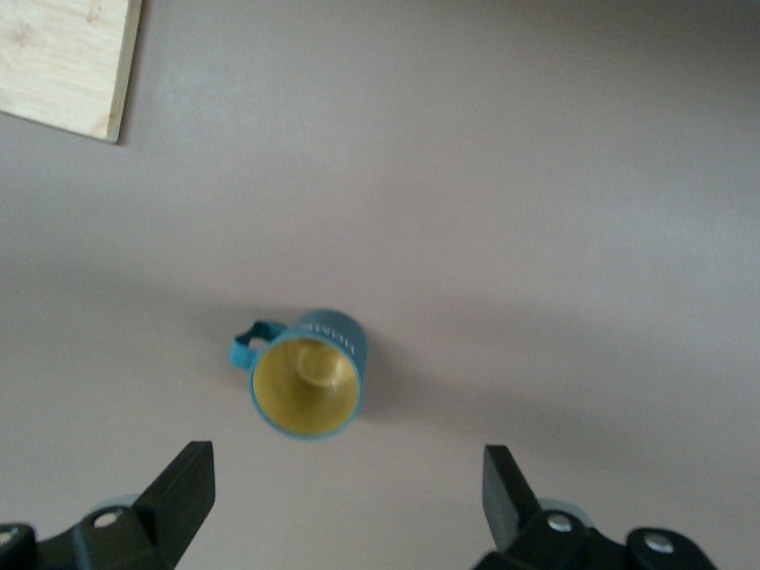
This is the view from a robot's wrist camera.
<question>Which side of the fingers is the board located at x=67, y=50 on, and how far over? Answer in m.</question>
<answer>Left by 0.248 m.</answer>
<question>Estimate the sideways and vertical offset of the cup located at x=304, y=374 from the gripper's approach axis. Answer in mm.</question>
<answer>Left by 60 mm and down by 54 mm.</answer>
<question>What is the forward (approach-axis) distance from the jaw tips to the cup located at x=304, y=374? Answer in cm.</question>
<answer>26.4 cm.</answer>
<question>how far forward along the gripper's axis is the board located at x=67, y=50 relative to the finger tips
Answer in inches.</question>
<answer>9.6 in.</answer>
